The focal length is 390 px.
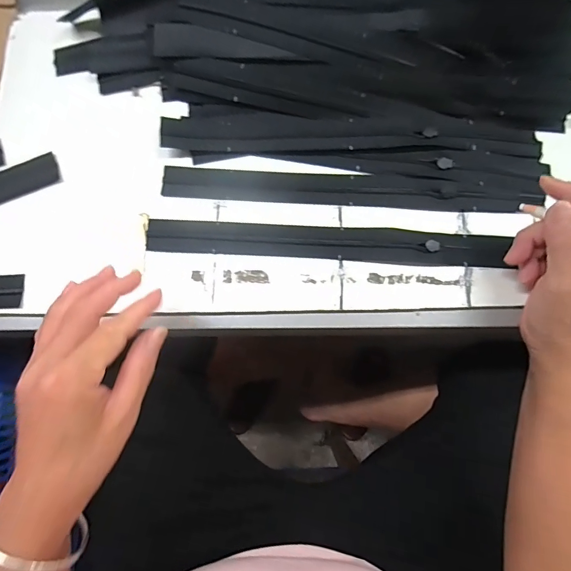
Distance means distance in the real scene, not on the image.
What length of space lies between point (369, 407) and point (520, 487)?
0.344 meters

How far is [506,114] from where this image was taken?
356mm

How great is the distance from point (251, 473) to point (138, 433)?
0.494 feet

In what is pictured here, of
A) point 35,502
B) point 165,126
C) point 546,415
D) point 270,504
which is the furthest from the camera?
point 270,504

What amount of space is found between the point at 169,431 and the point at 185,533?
0.381 ft

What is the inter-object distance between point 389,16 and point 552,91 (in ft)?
0.519

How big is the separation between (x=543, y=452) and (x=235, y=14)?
0.461m

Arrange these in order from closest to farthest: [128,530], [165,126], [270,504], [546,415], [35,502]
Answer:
[35,502], [546,415], [165,126], [128,530], [270,504]

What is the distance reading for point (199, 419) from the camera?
19.65 inches

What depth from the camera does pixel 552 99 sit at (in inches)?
13.57

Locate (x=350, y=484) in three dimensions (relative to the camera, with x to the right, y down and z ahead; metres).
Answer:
(0.080, 0.243, 0.471)

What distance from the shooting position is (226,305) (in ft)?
1.130

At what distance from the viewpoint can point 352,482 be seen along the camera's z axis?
471mm

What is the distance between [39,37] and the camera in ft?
1.291

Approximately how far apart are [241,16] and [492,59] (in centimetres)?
22.4

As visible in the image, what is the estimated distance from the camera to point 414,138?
1.172ft

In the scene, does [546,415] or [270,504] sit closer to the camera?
[546,415]

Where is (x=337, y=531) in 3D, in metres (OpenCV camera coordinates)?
(0.061, 0.290, 0.455)

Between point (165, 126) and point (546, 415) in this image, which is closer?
point (546, 415)

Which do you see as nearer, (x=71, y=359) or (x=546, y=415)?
(x=71, y=359)

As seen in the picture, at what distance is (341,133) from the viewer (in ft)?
1.199

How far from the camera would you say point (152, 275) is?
348 millimetres

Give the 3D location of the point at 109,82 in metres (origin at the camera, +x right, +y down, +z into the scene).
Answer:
(-0.173, -0.200, 0.381)
